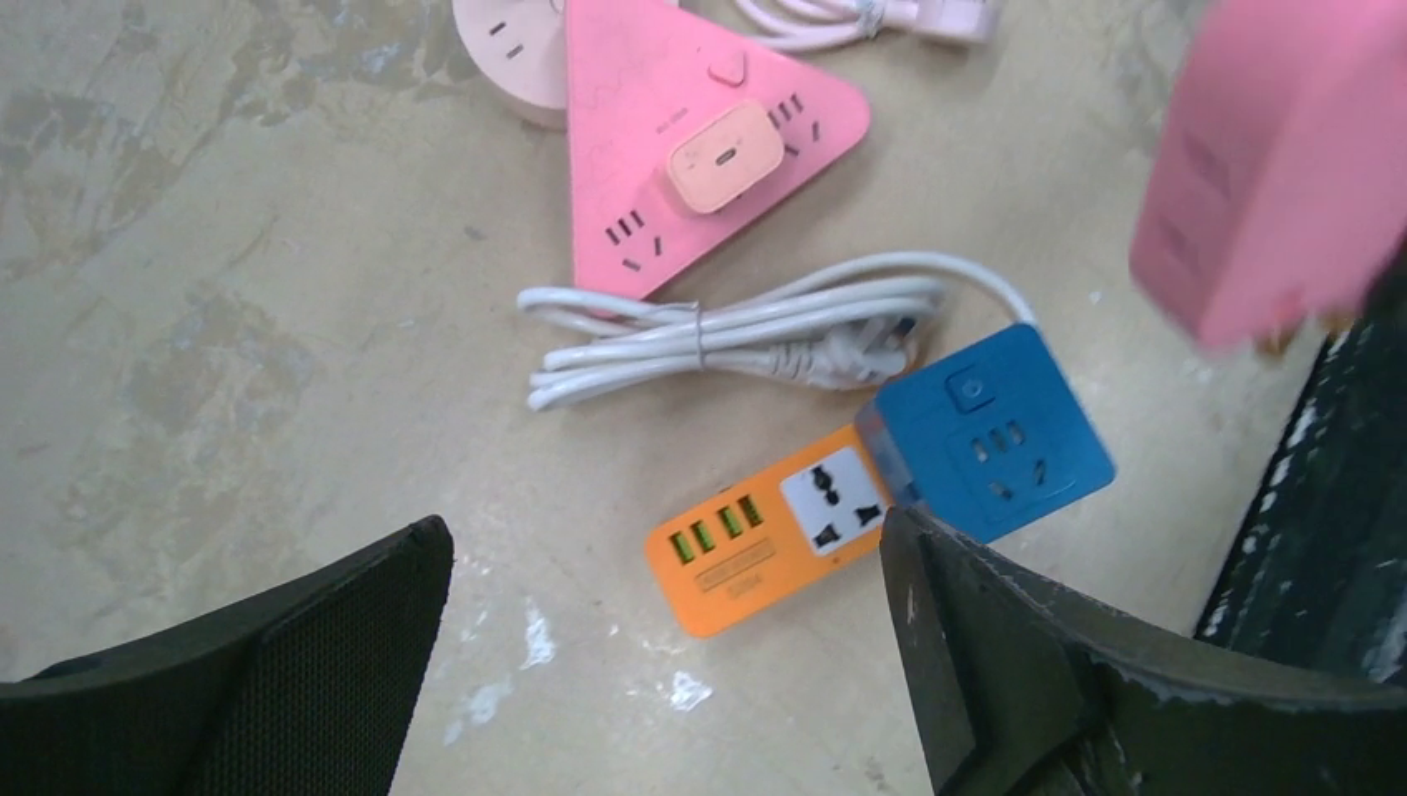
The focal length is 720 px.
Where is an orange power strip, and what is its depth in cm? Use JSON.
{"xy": [793, 521], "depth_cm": 28.6}
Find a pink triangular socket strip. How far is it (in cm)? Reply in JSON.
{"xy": [666, 70], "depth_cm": 28.8}
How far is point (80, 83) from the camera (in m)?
0.36
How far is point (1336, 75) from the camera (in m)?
0.07
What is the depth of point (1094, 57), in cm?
33.4
